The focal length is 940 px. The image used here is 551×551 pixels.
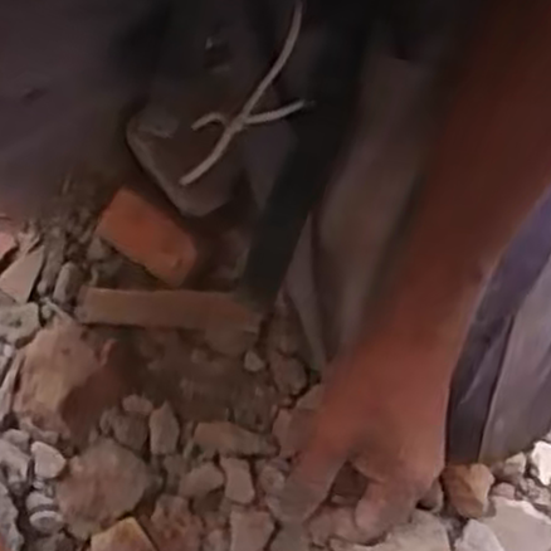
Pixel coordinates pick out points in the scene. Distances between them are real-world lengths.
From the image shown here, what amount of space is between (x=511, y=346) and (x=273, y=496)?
188 mm

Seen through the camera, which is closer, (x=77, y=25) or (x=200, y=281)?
(x=77, y=25)

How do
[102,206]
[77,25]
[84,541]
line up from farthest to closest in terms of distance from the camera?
[102,206], [84,541], [77,25]

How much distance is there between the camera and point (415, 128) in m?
0.487

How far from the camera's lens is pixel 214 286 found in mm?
667

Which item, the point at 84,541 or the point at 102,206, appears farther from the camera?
the point at 102,206

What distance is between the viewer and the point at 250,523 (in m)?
0.624

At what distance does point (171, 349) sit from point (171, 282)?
5.0 cm

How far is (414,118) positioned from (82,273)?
27.4 centimetres

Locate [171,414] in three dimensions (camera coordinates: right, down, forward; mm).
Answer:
(-71, 95, 636)

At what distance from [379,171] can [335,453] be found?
0.147 meters

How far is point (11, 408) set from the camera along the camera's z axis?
621 millimetres

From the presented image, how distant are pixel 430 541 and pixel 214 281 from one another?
0.230 m

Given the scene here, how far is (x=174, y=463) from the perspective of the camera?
2.082 ft

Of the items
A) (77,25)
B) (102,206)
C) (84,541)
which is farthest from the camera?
(102,206)

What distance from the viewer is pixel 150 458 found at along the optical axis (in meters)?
0.631

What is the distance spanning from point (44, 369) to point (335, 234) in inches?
8.96

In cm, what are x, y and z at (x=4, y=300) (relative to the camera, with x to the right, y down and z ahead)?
(-19.3, 1.7, 65.3)

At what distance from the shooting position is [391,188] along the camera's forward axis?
1.650ft

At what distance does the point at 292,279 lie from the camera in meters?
0.553

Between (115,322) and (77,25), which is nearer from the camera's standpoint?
(77,25)

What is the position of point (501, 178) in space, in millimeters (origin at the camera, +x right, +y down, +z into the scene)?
(105, -45, 471)

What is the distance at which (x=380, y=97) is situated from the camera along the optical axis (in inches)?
19.37
